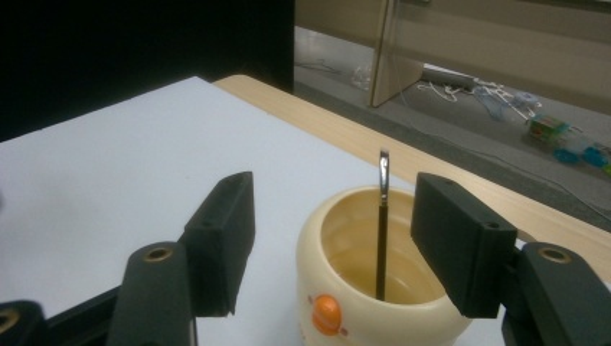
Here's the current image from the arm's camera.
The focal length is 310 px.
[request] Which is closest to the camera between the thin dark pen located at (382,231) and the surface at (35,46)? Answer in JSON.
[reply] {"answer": "thin dark pen located at (382,231)"}
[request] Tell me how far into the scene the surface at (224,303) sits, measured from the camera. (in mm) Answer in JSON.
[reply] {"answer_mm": 73}
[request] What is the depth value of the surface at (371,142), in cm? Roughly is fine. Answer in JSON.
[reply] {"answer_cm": 45}
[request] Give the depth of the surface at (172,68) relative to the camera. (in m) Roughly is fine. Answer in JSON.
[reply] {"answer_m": 1.01}
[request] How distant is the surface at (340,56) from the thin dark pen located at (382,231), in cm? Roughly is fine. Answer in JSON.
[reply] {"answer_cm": 237}
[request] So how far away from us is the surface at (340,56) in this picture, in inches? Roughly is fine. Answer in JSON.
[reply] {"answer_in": 93}
